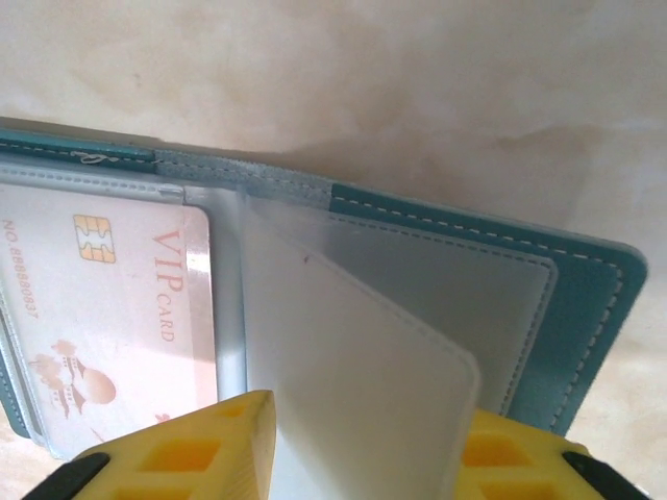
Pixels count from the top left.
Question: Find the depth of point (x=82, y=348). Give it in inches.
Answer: About 4.2 in.

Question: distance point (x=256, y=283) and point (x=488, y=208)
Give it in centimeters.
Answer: About 5.4 cm.

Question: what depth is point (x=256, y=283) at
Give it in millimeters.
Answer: About 93 mm.

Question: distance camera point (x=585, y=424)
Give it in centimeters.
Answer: About 11.3 cm.

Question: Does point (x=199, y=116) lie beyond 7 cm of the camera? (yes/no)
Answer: Yes.

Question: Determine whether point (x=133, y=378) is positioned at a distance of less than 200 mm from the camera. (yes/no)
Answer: Yes.

